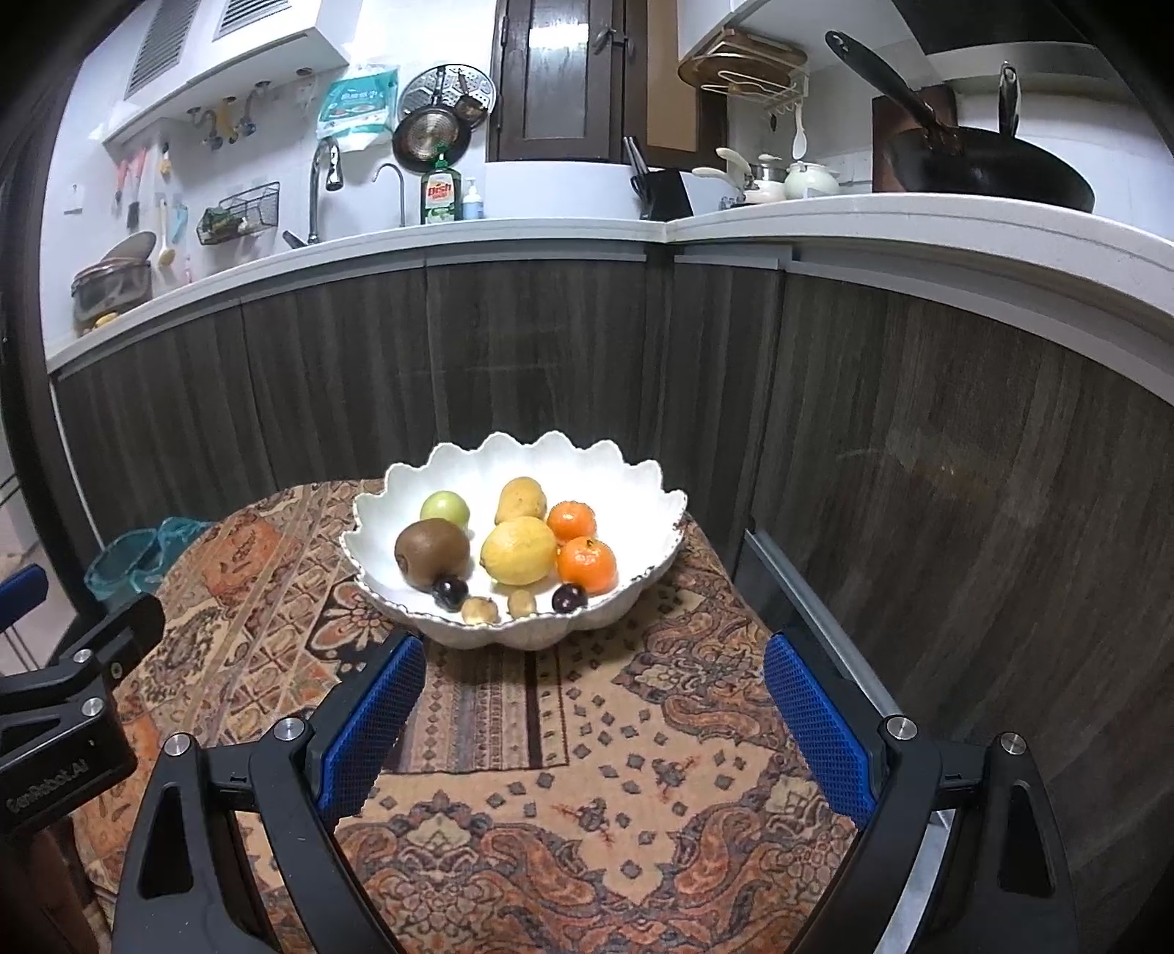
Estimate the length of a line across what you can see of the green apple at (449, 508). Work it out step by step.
True size ≈ 4.4 cm
Edge pixels: (424, 502), (470, 513)
Size in pixels = √((470 - 424)² + (513 - 502)²) = 47 px
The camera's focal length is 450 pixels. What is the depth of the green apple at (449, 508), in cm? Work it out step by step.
Depth = focal length · true size / size in pixels = 450 · 4.4 / 47 = 42.1 cm
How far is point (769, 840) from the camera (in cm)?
18.0
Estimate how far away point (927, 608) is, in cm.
27.0
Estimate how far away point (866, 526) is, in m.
0.346
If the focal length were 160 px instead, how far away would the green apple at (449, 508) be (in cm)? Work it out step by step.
Depth = focal length · true size / size in pixels = 160 · 4.4 / 47 = 15.0 cm
